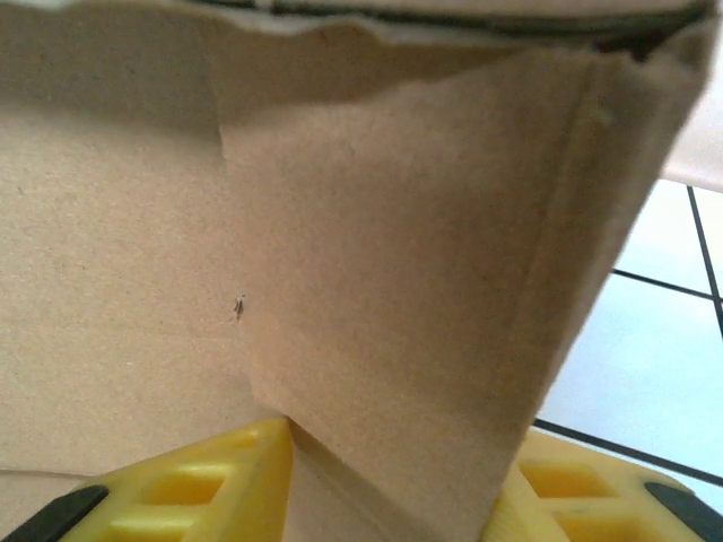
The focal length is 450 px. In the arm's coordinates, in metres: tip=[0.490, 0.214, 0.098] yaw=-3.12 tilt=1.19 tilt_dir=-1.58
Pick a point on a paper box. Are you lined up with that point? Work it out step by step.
Paper box: at (415, 180)
Spot straight below the gripper: (371, 440)
Gap right in the image ≈ 0.001 m
Gap up in the image ≈ 0.007 m
Image right, in the arm's axes = (cos(yaw), sin(yaw)) = (cos(-3.12), sin(-3.12)) = (-1.000, -0.022)
Image up, in the arm's axes = (-sin(yaw), cos(yaw)) = (0.022, -1.000)
Move = gap right × image right + gap up × image up = 0.001 × (-1.000, -0.022) + 0.007 × (0.022, -1.000) = (-0.001, -0.007) m
Target = tip + move = (0.490, 0.214) + (-0.001, -0.007) = (0.489, 0.207) m
Distance to move = √((-0.001)² + (-0.007)²) = 0.007 m
Lined up (within 0.02 m)? 0.007 < 0.02, so yes
